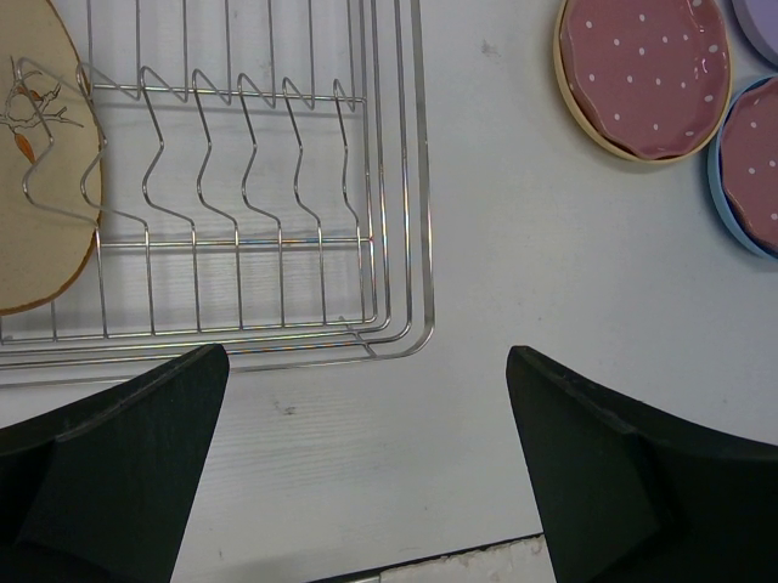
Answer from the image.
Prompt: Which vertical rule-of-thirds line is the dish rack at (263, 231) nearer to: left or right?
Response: left

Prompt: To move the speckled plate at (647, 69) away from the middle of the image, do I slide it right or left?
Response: right

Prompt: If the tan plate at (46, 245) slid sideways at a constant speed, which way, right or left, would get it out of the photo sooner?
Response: left

